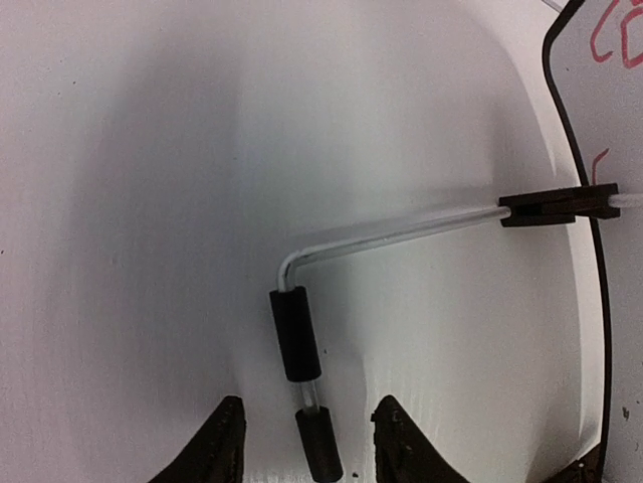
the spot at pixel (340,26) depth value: 125 mm
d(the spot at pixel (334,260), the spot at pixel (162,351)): 62 mm
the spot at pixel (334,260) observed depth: 110 mm
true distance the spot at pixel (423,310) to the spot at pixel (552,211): 65 mm
